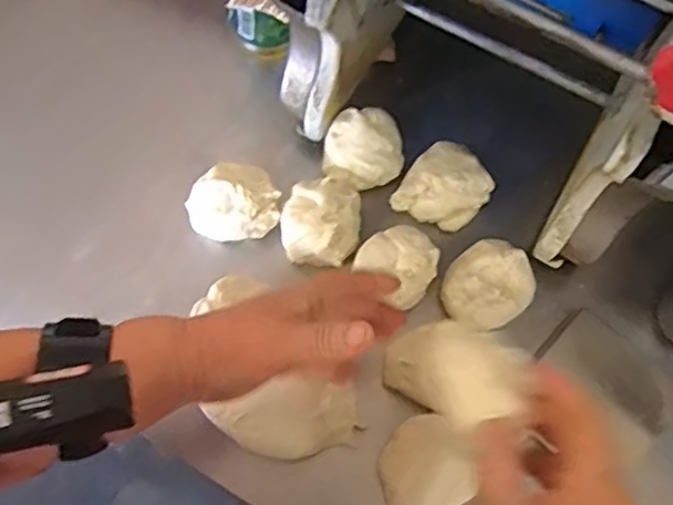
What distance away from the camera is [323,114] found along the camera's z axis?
1.855ft

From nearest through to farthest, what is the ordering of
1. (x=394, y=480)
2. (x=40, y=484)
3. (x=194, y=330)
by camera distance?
(x=194, y=330) < (x=394, y=480) < (x=40, y=484)

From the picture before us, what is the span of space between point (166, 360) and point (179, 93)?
1.089ft

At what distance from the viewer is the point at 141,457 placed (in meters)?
1.266

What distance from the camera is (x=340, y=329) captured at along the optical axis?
37.3 centimetres

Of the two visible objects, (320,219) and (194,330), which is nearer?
(194,330)

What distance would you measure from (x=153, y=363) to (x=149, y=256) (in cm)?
21.6

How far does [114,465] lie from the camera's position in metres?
1.256

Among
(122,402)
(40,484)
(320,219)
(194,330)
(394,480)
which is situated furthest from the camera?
(40,484)

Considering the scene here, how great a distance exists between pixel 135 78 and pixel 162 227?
0.159 meters

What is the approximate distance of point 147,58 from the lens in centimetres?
65.0

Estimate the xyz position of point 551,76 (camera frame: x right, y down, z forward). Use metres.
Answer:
(0.157, -0.128, 0.501)

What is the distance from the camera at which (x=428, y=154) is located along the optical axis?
0.588 m

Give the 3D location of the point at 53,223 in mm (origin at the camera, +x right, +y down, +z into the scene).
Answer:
(-245, -25, 597)

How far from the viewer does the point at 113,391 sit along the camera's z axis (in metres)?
0.325

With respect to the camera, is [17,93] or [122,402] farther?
[17,93]

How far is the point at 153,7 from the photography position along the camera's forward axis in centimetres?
66.4

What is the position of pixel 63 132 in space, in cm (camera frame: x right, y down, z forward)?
(-24.9, -11.0, 62.9)

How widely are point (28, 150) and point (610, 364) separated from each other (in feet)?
1.751

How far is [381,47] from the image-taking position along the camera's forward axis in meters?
0.608

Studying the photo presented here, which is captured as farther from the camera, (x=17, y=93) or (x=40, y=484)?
(x=40, y=484)

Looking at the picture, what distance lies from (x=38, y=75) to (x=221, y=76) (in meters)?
0.171

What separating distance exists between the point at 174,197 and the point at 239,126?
0.084 m
